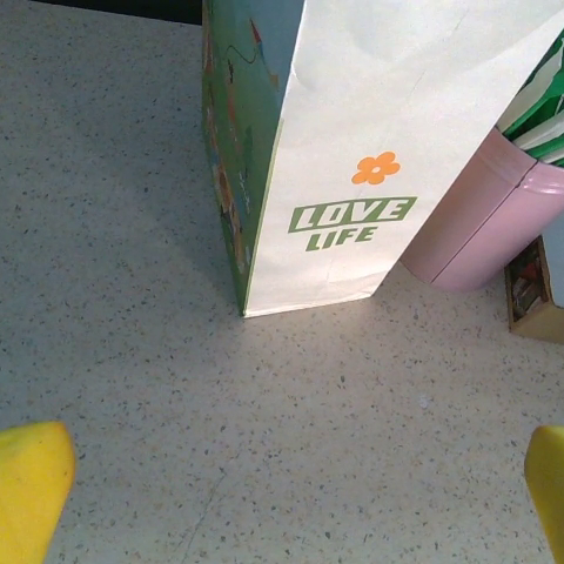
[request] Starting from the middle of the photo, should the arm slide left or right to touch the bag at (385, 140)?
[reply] Right.
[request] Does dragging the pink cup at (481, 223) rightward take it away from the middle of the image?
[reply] Yes.
